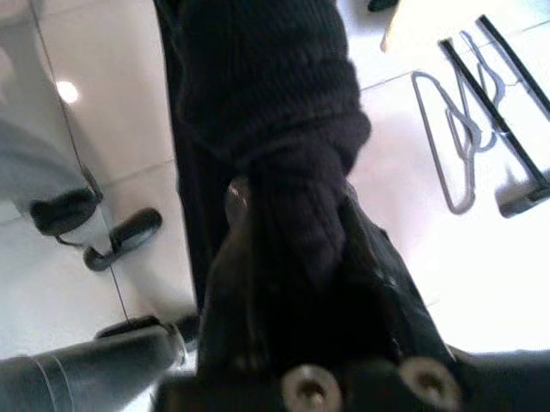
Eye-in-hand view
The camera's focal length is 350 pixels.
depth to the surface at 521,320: 77.2 cm
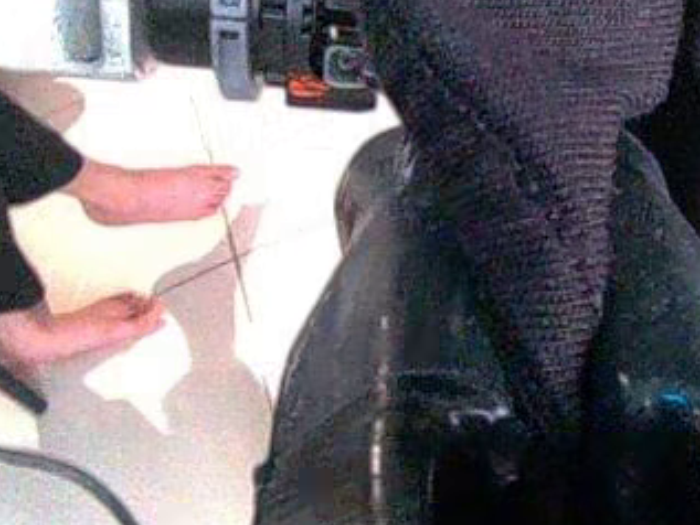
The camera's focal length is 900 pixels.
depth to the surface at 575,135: 6.4 cm
